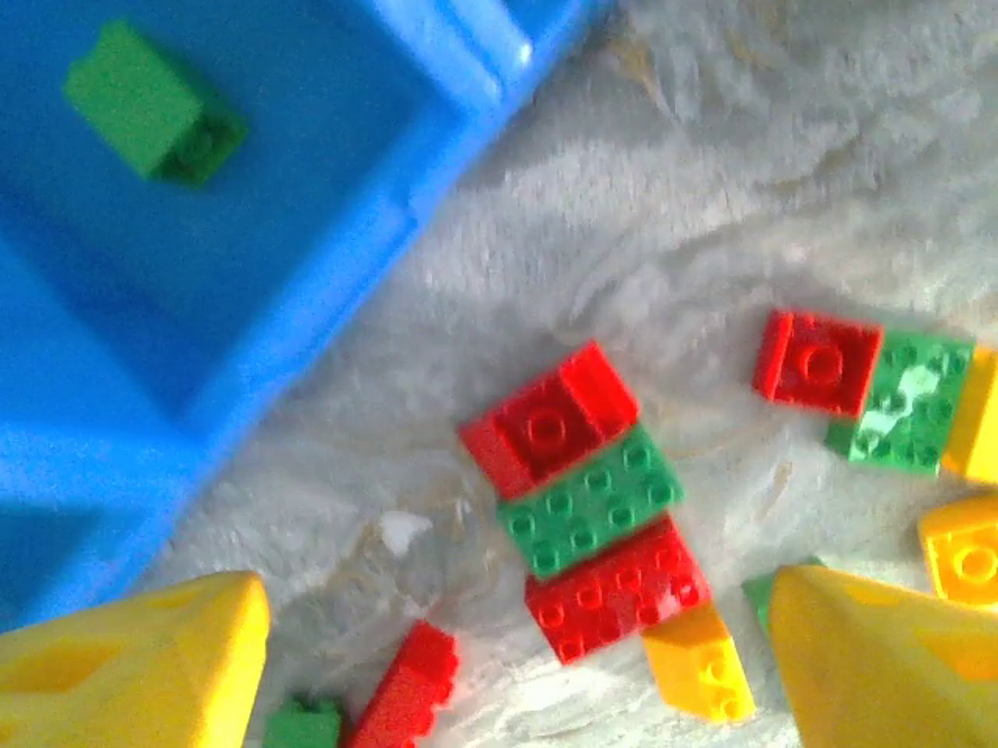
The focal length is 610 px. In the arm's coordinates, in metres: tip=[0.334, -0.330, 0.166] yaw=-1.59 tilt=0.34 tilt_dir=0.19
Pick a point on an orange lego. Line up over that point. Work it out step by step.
Orange lego: at (958, 533)
Going straight down, the gripper lands at: (541, 434)
Gap right in the picture ≈ 0.146 m
Gap up in the picture ≈ -0.035 m
Picture right, in the arm's axes = (cos(yaw), sin(yaw)) = (cos(-1.59), sin(-1.59)) = (-0.019, -1.000)
Picture up, in the arm's axes = (-sin(yaw), cos(yaw)) = (1.000, -0.019)
Move = gap right × picture right + gap up × picture up = 0.146 × (-0.019, -1.000) + (-0.035) × (1.000, -0.019) = (-0.038, -0.145) m
Goal = tip + move = (0.334, -0.330) + (-0.038, -0.145) = (0.296, -0.475) m
Distance to move = √((-0.038)² + (-0.145)²) = 0.150 m
Lined up already (within 0.02 m)? 0.150 ≥ 0.02, so no
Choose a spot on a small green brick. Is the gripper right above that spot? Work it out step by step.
Small green brick: at (563, 522)
Going straight down, the gripper lands at: (541, 434)
Gap right in the picture ≈ 0.008 m
Gap up in the picture ≈ -0.034 m
Picture right, in the arm's axes = (cos(yaw), sin(yaw)) = (cos(-1.59), sin(-1.59)) = (-0.019, -1.000)
Picture up, in the arm's axes = (-sin(yaw), cos(yaw)) = (1.000, -0.019)
Move = gap right × picture right + gap up × picture up = 0.008 × (-0.019, -1.000) + (-0.034) × (1.000, -0.019) = (-0.034, -0.007) m
Goal = tip + move = (0.334, -0.330) + (-0.034, -0.007) = (0.300, -0.337) m
Distance to move = √((-0.034)² + (-0.007)²) = 0.035 m
Lined up (within 0.02 m)? 0.035 ≥ 0.02, so no
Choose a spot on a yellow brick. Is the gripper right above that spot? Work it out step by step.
Yellow brick: at (691, 650)
Going straight down, the gripper lands at: (541, 434)
Gap right in the picture ≈ 0.055 m
Gap up in the picture ≈ -0.079 m
Picture right, in the arm's axes = (cos(yaw), sin(yaw)) = (cos(-1.59), sin(-1.59)) = (-0.019, -1.000)
Picture up, in the arm's axes = (-sin(yaw), cos(yaw)) = (1.000, -0.019)
Move = gap right × picture right + gap up × picture up = 0.055 × (-0.019, -1.000) + (-0.079) × (1.000, -0.019) = (-0.080, -0.053) m
Goal = tip + move = (0.334, -0.330) + (-0.080, -0.053) = (0.254, -0.383) m
Distance to move = √((-0.080)² + (-0.053)²) = 0.096 m
Lined up (within 0.02 m)? 0.096 ≥ 0.02, so no
